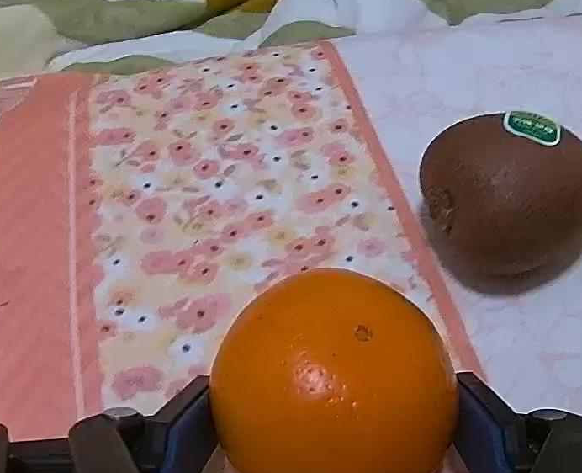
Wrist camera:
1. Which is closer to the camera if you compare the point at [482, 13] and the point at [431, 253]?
The point at [431, 253]
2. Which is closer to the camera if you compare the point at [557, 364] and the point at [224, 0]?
The point at [557, 364]
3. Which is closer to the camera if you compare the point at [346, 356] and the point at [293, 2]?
The point at [346, 356]
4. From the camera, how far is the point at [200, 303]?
19.1 cm
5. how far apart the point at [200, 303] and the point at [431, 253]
7.5 cm
